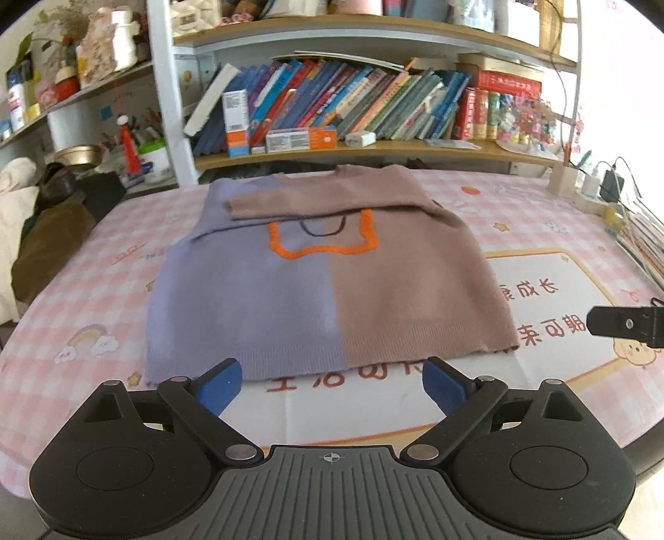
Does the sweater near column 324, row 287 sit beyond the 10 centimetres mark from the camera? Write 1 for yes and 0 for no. 1
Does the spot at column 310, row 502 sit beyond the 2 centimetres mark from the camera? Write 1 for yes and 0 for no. 1
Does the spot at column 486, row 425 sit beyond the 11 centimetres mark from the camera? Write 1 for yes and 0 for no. 0
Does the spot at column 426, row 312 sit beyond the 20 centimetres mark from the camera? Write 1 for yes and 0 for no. 1
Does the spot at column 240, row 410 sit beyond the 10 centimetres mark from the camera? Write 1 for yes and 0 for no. 1
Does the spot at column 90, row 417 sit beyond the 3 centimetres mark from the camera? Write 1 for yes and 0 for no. 1
